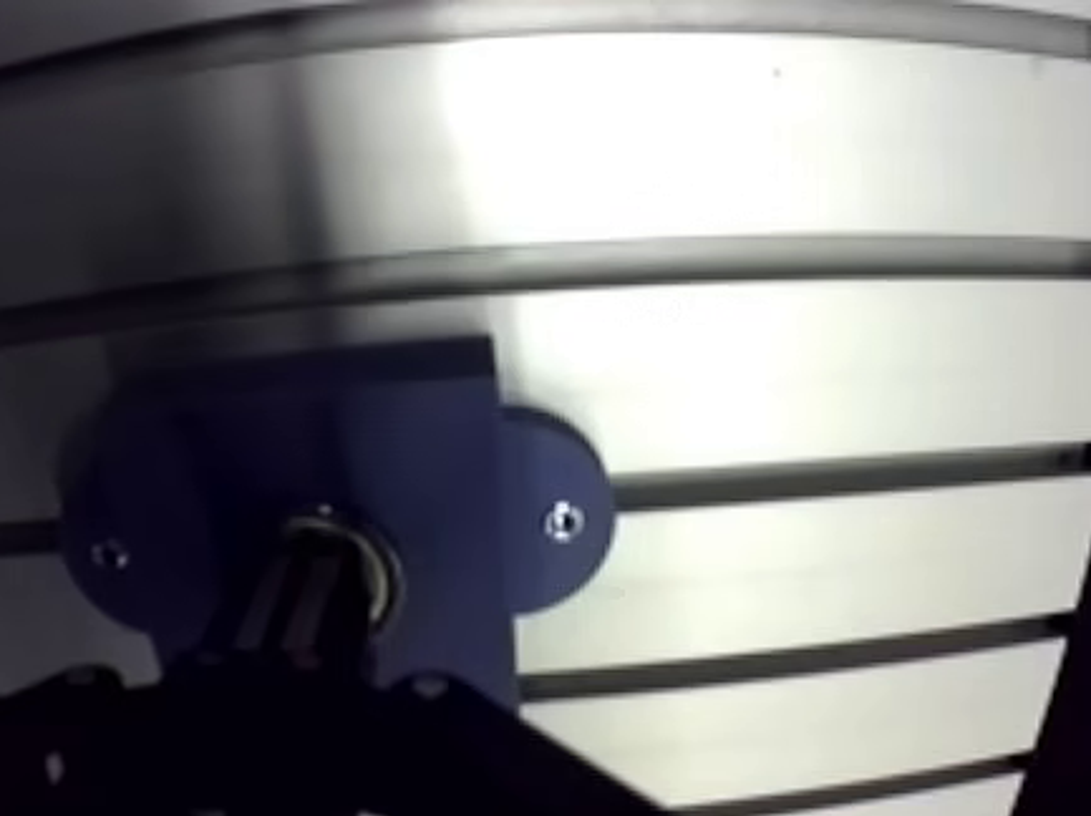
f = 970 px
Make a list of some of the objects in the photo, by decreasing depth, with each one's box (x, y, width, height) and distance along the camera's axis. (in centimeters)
1. white rectangular block: [524, 640, 539, 166], 23.7 cm
2. blue mounting block: [60, 337, 555, 368], 17.4 cm

